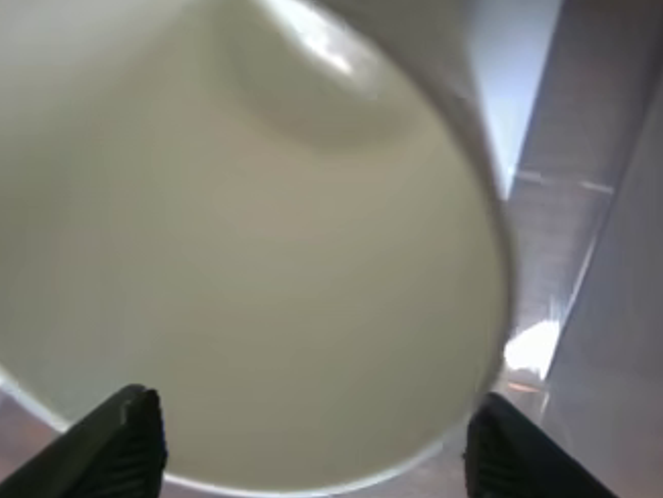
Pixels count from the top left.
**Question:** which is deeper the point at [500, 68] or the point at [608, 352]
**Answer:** The point at [608, 352].

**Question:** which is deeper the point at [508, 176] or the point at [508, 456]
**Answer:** The point at [508, 176].

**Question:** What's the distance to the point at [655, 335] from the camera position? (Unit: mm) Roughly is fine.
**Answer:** 170 mm.

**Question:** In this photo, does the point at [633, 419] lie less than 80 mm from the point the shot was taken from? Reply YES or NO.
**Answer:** NO.

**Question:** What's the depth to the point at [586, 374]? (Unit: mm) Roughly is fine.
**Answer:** 179 mm.

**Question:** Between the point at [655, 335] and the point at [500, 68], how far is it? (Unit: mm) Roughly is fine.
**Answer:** 80 mm.

